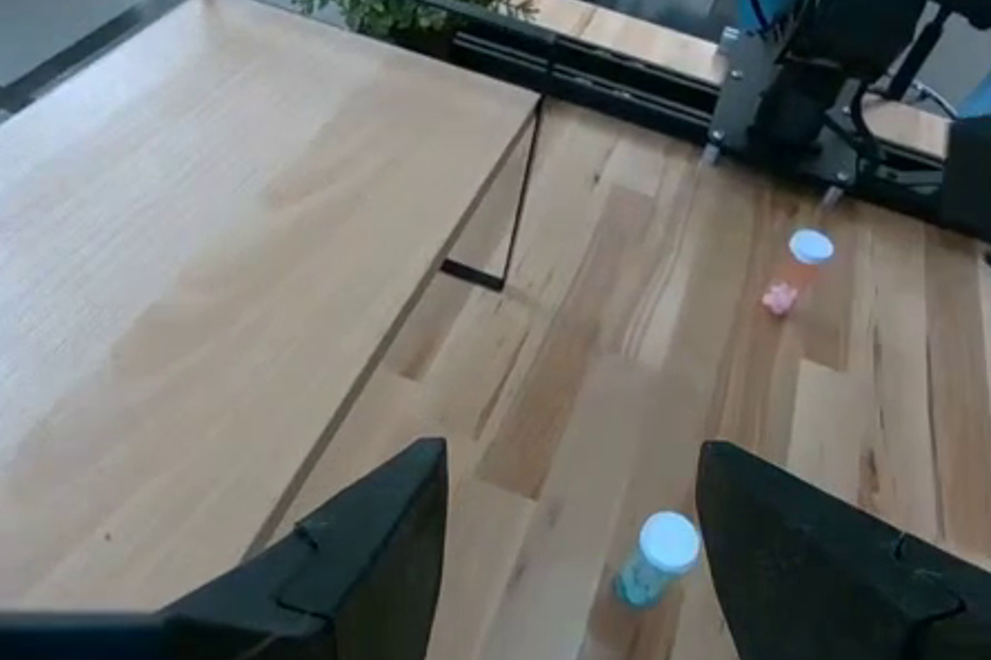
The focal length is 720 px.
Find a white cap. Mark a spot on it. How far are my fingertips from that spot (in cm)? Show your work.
Where the fingertips would meet: at (587, 476), depth: about 11.0 cm
White cap: at (665, 534), depth: about 32.4 cm
Forward = object depth - fingertip depth = 32.4 - 11.0 = 21.4 cm
Right of the fingertips: about 5.5 cm
Down from the fingertips: about 6.4 cm
Total distance = sqrt(forward^2 + right^2 + down^2) = sqrt(21.4^2 + 5.5^2 + 6.4^2) = 23.0 cm
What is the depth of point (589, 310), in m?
0.49
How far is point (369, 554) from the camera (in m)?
0.07
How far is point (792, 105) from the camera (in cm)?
57.8
